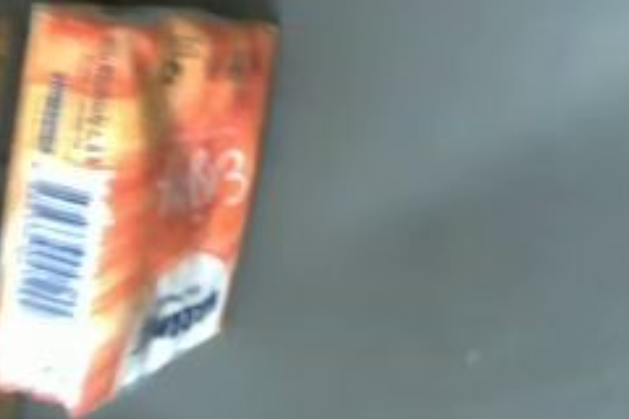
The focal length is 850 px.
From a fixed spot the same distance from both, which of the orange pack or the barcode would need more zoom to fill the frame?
the barcode
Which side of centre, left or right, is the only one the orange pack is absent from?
right
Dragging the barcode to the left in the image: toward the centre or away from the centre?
away from the centre
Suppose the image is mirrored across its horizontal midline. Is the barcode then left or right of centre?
left
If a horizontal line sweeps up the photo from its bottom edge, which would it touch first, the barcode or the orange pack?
the barcode
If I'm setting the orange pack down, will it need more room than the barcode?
yes
